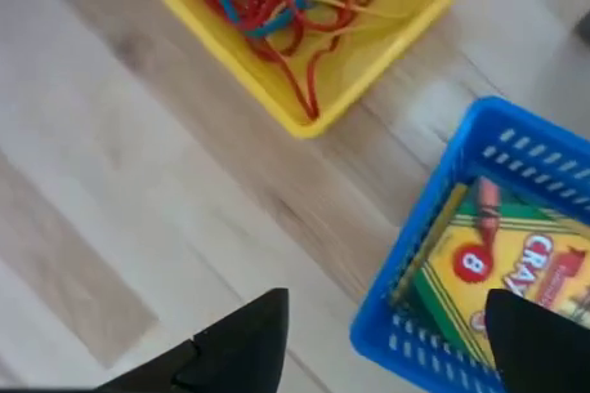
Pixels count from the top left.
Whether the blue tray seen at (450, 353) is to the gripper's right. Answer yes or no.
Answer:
yes
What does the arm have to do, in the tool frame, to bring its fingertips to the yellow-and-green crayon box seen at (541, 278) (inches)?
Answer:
The TCP reaches the yellow-and-green crayon box seen at (541, 278) after a tool-frame translation of 3 inches to the right, 1 inch down and 3 inches forward.
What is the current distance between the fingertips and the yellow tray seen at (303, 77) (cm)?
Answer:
Around 15 centimetres to the yellow tray seen at (303, 77).
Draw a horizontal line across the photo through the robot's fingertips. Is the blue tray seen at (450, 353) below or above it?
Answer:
In the photo, the blue tray seen at (450, 353) is below the robot's fingertips.
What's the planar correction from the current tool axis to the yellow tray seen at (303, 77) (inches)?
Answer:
To line the gripper up with the yellow tray seen at (303, 77) in its own frame, it should move 1 inch to the left and 2 inches up.
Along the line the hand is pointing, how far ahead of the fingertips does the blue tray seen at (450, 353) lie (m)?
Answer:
About 0.07 metres.
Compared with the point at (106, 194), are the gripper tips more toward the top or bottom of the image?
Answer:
The gripper tips are closer to the bottom edge than the point at (106, 194).
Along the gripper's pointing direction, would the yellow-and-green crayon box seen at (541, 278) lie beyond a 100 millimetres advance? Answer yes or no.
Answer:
no
